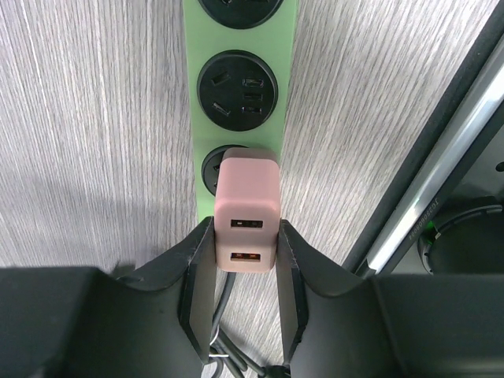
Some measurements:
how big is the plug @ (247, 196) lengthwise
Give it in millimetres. 58 mm
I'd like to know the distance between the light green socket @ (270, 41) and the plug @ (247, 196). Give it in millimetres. 63 mm
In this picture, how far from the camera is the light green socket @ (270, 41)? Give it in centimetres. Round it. 12 cm
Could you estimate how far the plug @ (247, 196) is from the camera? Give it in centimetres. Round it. 12 cm
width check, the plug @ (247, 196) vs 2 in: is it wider no
